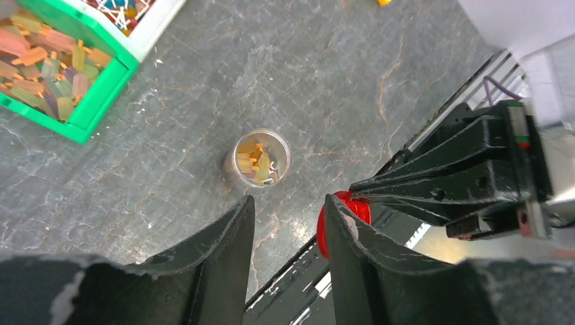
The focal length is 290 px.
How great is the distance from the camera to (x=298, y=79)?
1.524 feet

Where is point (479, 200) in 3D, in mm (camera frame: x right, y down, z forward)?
(107, 21, 166)

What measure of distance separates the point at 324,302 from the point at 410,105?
36.8cm

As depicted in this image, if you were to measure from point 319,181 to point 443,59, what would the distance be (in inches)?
14.67

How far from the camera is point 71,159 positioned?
349 mm

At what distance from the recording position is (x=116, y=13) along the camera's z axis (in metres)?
0.369

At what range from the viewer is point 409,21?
56.3 cm

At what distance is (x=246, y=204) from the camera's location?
128 mm

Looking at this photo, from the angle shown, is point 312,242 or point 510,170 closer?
point 510,170

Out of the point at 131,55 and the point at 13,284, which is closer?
the point at 13,284

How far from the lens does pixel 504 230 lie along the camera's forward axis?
0.620 ft

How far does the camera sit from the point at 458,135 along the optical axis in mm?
188

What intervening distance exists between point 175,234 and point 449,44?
2.015 feet

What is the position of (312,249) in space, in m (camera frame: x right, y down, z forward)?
(0.031, 0.127, 0.433)

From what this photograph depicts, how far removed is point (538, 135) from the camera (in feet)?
0.530

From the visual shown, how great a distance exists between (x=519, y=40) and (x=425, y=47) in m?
0.233

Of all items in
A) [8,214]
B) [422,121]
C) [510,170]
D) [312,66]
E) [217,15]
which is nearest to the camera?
[510,170]

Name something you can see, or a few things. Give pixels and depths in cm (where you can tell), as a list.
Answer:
- small clear jar (263, 158)
- green bin (102, 101): 33.6 cm
